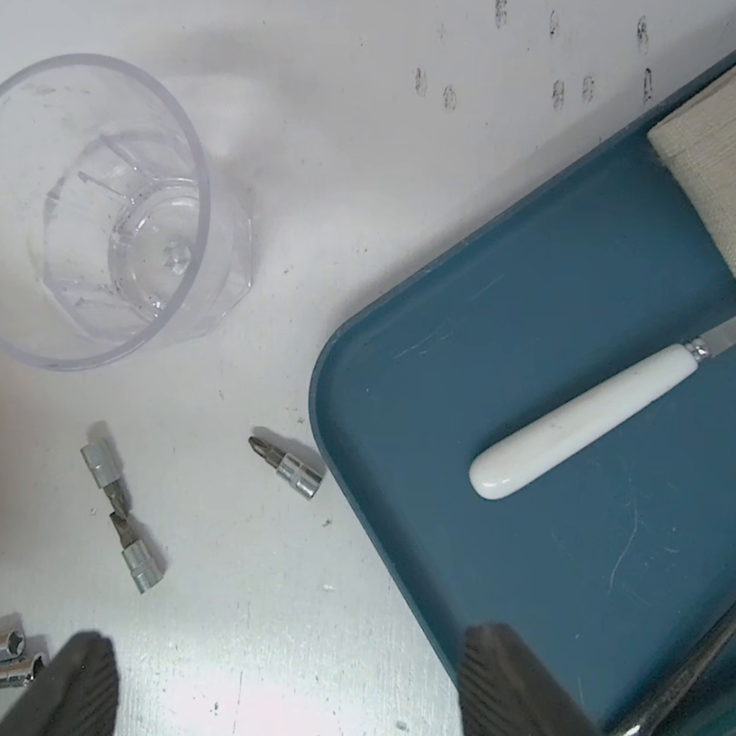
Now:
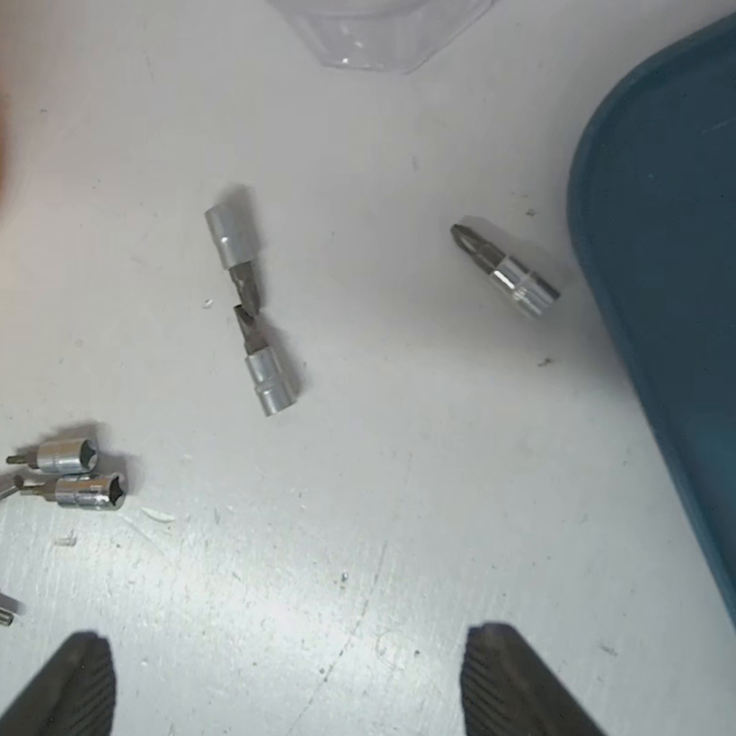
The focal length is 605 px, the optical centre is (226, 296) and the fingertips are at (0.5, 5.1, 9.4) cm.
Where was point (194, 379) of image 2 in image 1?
[88, 570]
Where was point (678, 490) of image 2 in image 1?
[416, 604]
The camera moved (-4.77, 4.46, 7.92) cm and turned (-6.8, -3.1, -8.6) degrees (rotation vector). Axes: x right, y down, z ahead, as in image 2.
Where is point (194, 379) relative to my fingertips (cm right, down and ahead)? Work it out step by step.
Same point in image 1: (88, 570)
Lens distortion: small
With the camera's turn undone = (88, 570) rotated by (6.8, 3.1, 8.6) degrees = (95, 465)
Parallax in x = 95 - 194 = -99 px
Pixels from centre = 95 - 226 = -131 px
Depth = (focal length * move right - pixels from centre * move ahead) / parallax = (605 * (-4.77) - (-131) * 7.92) / (-99) = (-2885.85 - (-1037.52)) / (-99) = -1848.33 / (-99) = 18.7 cm
Right of the camera ≈ -1.0 cm
Down from the camera ≈ 2.4 cm
From the fingertips = (right, down, depth) - fingertips = (-1.0, 2.4, 18.7) - (0.5, 5.1, 9.4) = (-1.5, -2.7, 9.3) cm
If I closed now, would that point be between the fingertips? no
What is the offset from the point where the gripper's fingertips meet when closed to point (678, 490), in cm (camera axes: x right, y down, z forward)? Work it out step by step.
Same point in image 1: (416, 604)
Lens distortion: small
With the camera's turn undone = (416, 604) rotated by (6.8, 3.1, 8.6) degrees = (400, 548)
Parallax in x = 400 - 678 = -278 px
Pixels from centre = 400 - 226 = 174 px
Depth = (focal length * move right - pixels from centre * move ahead) / parallax = (605 * (-4.77) - 174 * 7.92) / (-278) = (-2885.85 - 1378.08) / (-278) = -4263.93 / (-278) = 15.3 cm
Right of the camera ≈ 11.4 cm
Down from the camera ≈ 4.6 cm
From the fingertips = (right, down, depth) - fingertips = (11.4, 4.6, 15.3) - (0.5, 5.1, 9.4) = (10.9, -0.5, 5.9) cm
If I closed now, would that point be between the fingertips? no
